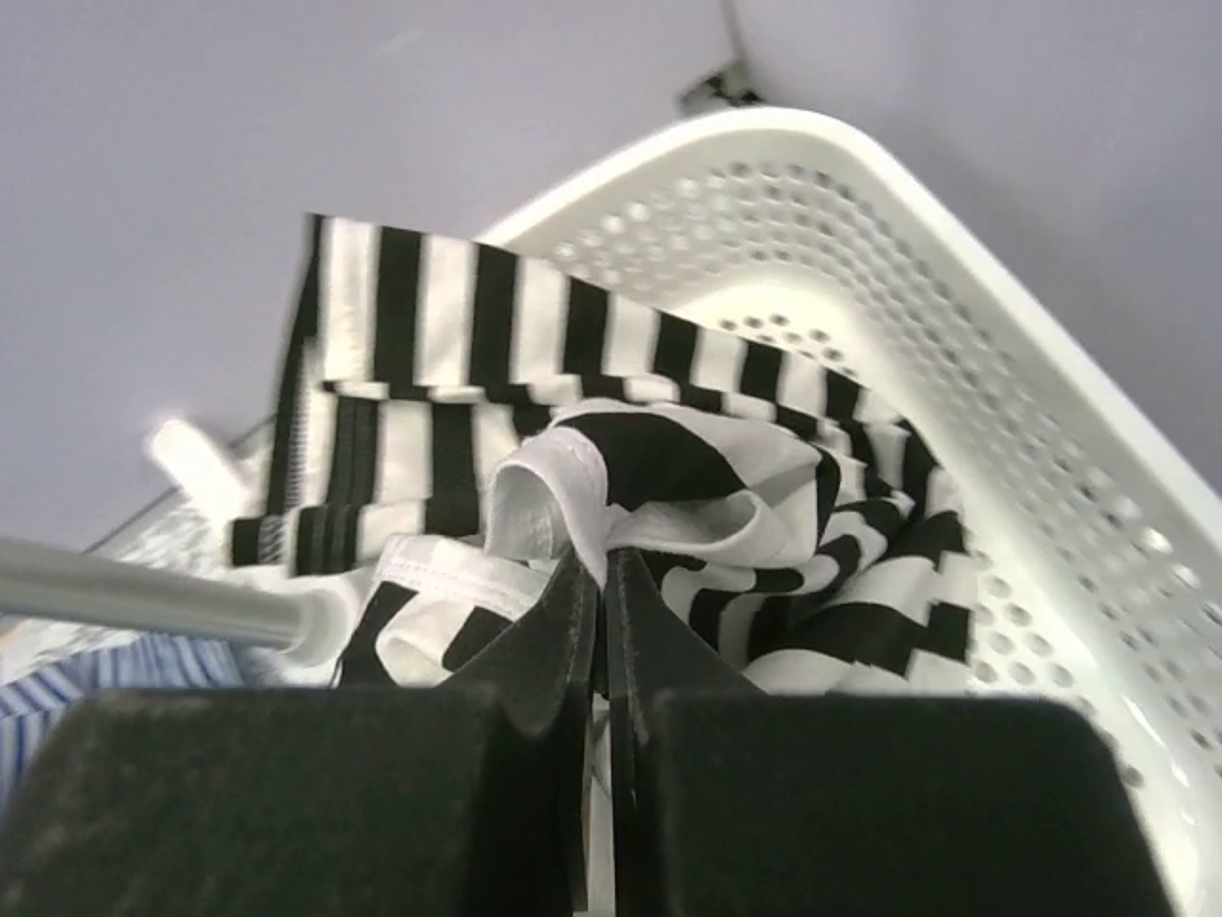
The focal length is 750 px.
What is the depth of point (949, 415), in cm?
30.6
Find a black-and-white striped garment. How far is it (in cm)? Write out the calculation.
Location: (440, 352)
Endpoints: (282, 387), (961, 541)
Span in the image = √((961 - 282)² + (541 - 387)²) = 696 px
True span ≈ 26.5 cm
Depth = focal length × true span / span in the image = 750 × 26.5 / 696 = 28.6 cm
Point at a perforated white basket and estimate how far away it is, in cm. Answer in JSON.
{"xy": [766, 224], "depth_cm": 34.5}
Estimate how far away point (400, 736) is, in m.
0.03
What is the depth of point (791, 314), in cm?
35.2
